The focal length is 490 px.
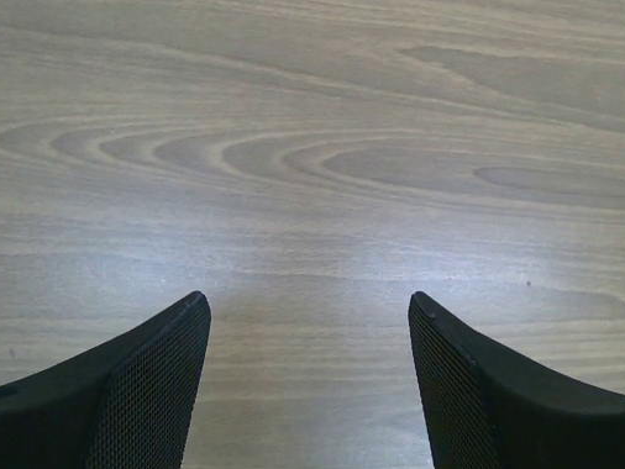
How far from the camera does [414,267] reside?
11.05 inches

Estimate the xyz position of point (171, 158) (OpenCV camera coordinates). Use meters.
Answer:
(-0.076, -0.041, 0.263)

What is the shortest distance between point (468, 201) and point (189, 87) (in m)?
0.176

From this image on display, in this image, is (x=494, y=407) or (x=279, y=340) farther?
(x=279, y=340)

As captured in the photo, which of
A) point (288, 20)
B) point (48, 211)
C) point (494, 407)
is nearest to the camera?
point (494, 407)

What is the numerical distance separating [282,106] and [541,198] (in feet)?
0.566

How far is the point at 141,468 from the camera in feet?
0.313

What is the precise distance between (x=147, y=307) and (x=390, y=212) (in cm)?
14.4

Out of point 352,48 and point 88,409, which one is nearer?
point 88,409

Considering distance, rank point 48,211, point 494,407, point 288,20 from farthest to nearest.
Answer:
point 288,20
point 48,211
point 494,407

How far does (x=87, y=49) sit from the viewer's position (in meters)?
0.263

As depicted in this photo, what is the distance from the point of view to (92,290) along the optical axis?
24.7cm

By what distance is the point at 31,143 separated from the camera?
251mm

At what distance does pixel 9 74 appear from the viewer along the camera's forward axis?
0.254 meters

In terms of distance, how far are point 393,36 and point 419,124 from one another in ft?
0.188

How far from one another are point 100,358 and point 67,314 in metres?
0.173

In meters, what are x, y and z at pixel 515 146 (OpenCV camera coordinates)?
(0.130, -0.056, 0.304)

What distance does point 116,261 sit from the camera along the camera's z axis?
0.825 feet

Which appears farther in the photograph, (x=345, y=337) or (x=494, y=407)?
(x=345, y=337)

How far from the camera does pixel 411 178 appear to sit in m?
0.288

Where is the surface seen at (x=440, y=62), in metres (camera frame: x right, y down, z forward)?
(0.080, -0.108, 0.302)

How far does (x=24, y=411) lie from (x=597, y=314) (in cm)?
32.4

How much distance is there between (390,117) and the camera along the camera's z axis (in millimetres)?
291
